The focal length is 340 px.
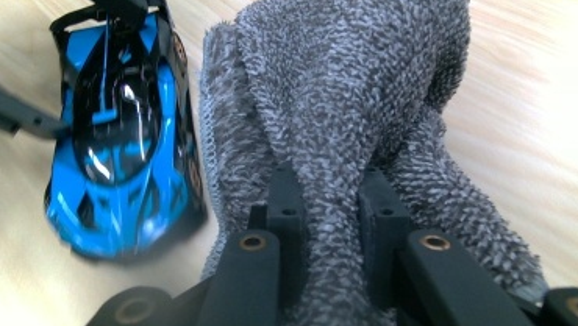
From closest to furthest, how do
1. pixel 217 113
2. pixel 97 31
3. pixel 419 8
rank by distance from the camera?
pixel 419 8, pixel 217 113, pixel 97 31

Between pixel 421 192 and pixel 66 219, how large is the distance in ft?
0.49

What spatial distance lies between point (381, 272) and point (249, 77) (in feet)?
0.21

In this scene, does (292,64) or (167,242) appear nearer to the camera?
(292,64)

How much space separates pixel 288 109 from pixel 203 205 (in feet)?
0.31

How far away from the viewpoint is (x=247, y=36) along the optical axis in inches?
4.12

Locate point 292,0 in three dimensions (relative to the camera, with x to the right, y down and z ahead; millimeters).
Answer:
(1, -50, 104)

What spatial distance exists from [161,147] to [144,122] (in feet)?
0.06

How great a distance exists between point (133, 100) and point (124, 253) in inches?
2.95

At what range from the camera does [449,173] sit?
0.08 m

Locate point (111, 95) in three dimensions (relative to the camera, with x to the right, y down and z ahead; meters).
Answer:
(-0.089, -0.034, 0.172)

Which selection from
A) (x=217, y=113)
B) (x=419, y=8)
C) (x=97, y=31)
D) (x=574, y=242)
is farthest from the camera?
(x=97, y=31)

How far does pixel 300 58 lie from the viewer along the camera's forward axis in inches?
3.65

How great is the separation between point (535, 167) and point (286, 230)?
0.15 m

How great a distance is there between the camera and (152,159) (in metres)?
0.16

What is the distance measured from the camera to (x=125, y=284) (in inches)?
6.18

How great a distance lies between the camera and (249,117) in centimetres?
10.0

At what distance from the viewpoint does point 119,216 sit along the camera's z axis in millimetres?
151

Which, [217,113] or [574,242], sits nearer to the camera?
[217,113]

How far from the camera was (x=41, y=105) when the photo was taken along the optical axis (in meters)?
0.21

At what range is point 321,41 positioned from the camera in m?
0.09

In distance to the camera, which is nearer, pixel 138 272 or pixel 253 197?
pixel 253 197

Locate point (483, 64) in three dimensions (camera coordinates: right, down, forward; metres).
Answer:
(0.112, -0.056, 0.193)
